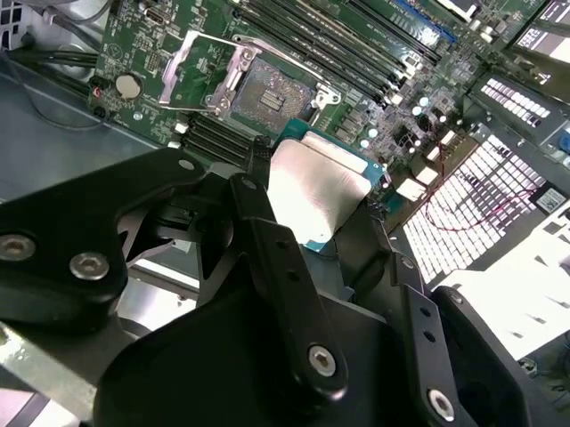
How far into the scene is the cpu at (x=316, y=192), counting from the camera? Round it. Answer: Depth: 15 centimeters.
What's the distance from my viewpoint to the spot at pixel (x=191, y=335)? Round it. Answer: 6 centimeters, roughly.
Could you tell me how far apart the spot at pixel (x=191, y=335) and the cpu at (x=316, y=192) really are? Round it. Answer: Roughly 9 centimeters in a straight line.
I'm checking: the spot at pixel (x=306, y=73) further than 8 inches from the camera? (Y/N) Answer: Y
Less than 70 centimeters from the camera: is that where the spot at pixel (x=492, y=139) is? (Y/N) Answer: Y
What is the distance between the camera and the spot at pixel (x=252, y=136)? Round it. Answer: Estimated at 33 centimeters.
